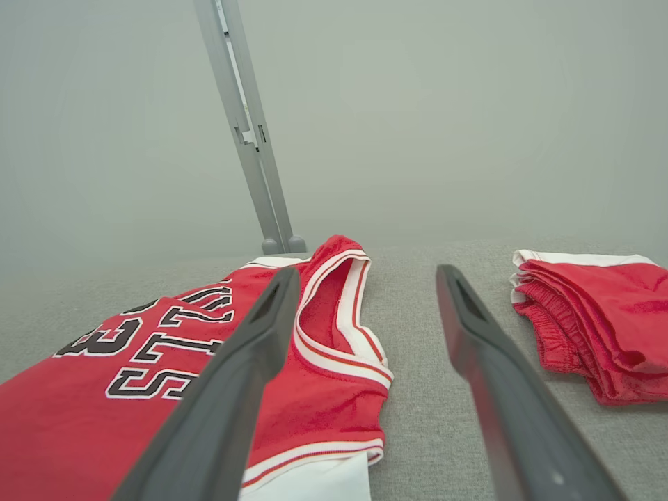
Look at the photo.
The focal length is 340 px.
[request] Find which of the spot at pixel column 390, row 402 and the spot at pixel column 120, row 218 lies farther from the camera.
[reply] The spot at pixel column 120, row 218.
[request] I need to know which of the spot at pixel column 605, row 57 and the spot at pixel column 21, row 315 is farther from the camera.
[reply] The spot at pixel column 605, row 57.
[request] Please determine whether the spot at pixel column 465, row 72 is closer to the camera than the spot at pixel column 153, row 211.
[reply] Yes.
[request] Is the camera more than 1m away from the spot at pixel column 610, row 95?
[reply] No.
